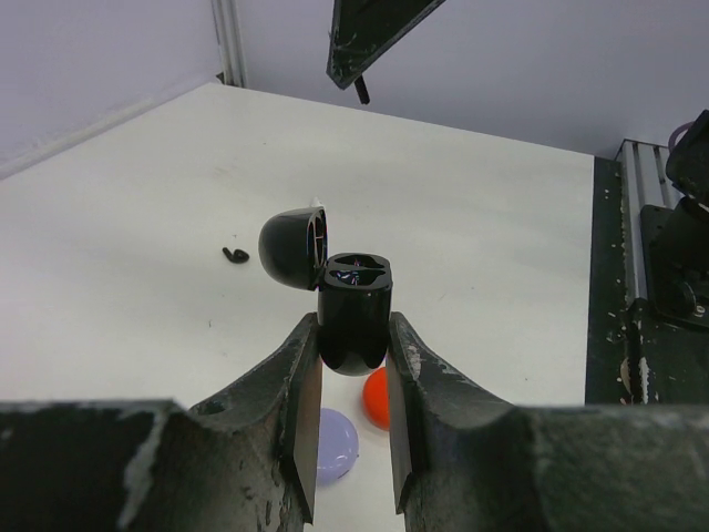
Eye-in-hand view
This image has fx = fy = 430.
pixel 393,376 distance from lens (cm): 11.6
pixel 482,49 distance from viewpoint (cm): 67.9
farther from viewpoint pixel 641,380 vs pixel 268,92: pixel 268,92
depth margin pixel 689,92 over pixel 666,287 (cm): 20.3
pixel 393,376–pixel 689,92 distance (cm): 72.8
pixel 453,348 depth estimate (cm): 36.2
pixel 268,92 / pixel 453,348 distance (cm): 63.4
